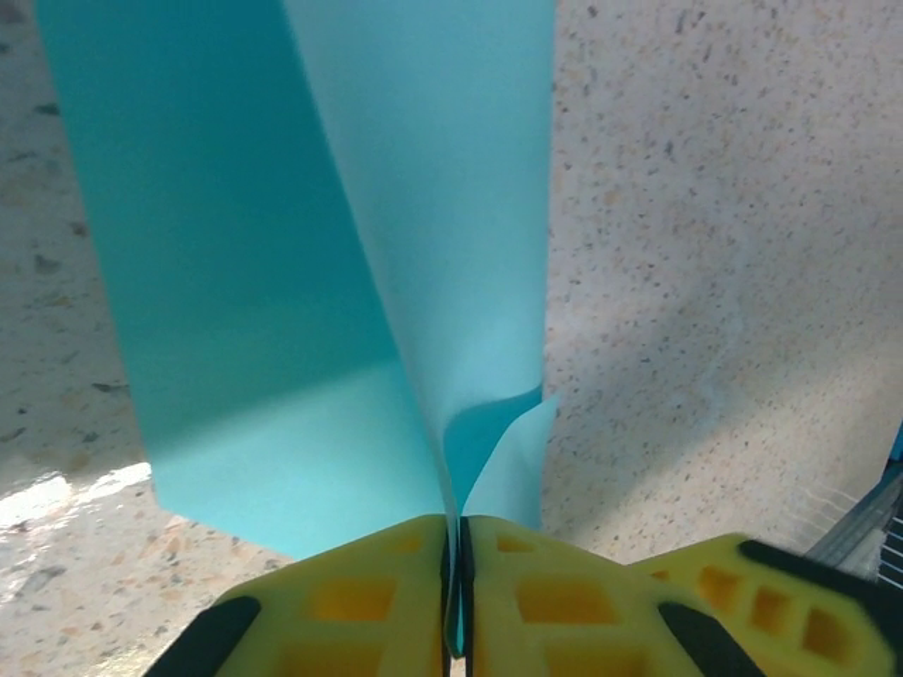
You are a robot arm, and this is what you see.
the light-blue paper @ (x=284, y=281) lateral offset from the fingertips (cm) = left by 3.3
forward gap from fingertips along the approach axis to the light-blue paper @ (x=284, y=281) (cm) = 2.8
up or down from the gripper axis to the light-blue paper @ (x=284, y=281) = up
